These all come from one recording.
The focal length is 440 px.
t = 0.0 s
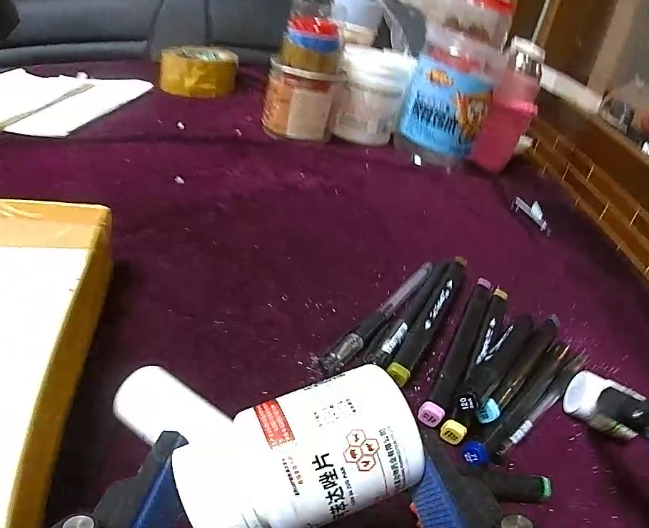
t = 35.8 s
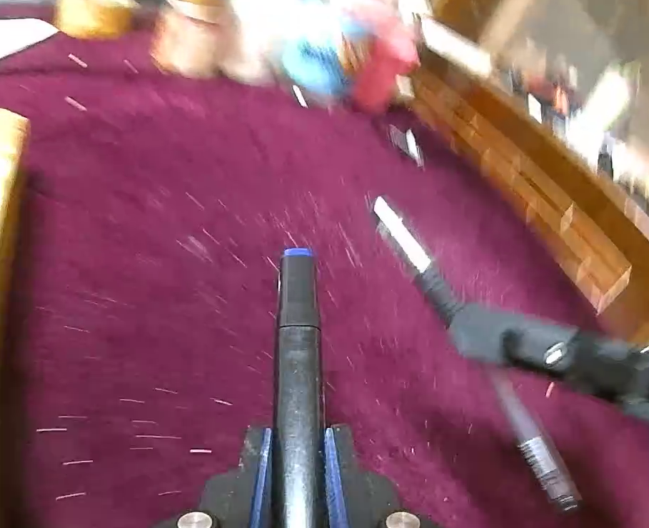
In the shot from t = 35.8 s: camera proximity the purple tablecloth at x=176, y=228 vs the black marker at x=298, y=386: black marker
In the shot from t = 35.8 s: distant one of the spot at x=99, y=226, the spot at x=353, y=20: spot at x=353, y=20
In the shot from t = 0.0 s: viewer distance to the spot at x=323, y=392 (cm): 10.2
